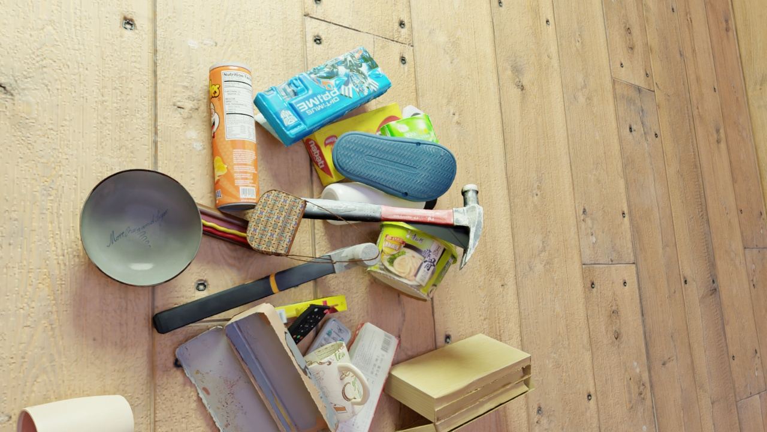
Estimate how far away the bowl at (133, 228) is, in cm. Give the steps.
Opposite edges: (79, 229), (202, 229)
Physical size across the line of sight: about 16.1 cm
Size in pixels = 202 - 79 = 123 px
Focal length: about 550 px
Distance from the camera = focal length * physical size / size in pixels = 550 * 16.1 / 123 = 72.0 cm
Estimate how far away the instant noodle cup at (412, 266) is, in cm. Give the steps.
Opposite edges: (380, 224), (457, 259)
Physical size across the line of sight: about 14.3 cm
Size in pixels = sqrt((457 - 380)^2 + (259 - 224)^2) = 85 px
Distance from the camera = focal length * physical size / size in pixels = 550 * 14.3 / 85 = 92.5 cm
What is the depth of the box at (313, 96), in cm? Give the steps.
Opposite edges: (267, 129), (380, 67)
Physical size across the line of sight: about 21.4 cm
Size in pixels = sqrt((380 - 267)^2 + (129 - 67)^2) = 129 px
Distance from the camera = focal length * physical size / size in pixels = 550 * 21.4 / 129 = 91.2 cm
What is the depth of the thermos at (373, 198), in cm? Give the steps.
Opposite edges: (327, 221), (424, 202)
Physical size across the line of sight: about 17.4 cm
Size in pixels = sqrt((424 - 327)^2 + (221 - 202)^2) = 99 px
Distance from the camera = focal length * physical size / size in pixels = 550 * 17.4 / 99 = 96.7 cm
